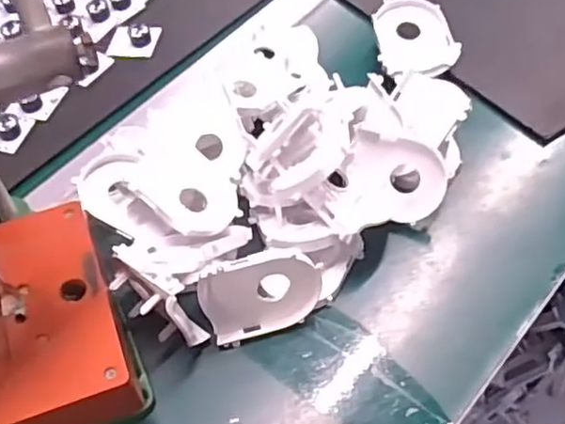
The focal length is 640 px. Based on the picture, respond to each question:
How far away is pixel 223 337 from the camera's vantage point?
45.5 cm

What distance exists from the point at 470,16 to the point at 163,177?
411 millimetres

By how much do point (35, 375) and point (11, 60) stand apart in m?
0.181

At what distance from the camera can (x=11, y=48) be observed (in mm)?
302

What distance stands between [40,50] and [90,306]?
164 millimetres

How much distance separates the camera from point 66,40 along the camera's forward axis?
30.9 centimetres

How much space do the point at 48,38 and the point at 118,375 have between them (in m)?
0.188

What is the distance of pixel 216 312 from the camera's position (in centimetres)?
44.7

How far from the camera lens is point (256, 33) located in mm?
632

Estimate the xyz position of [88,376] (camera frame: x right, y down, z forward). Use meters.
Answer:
(-0.115, 0.098, 0.367)

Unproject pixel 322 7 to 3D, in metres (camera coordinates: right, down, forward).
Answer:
(0.039, -0.201, 0.686)

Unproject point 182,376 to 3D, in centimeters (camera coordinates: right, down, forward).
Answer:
(-7.3, 12.0, 45.4)

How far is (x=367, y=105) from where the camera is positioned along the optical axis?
1.773 ft

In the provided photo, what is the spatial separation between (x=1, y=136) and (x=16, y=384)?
0.290 meters

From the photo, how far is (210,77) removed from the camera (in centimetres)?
58.0

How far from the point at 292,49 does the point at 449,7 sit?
221mm

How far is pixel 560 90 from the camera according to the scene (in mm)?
636

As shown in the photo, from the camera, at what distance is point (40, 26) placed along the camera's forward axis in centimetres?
31.3
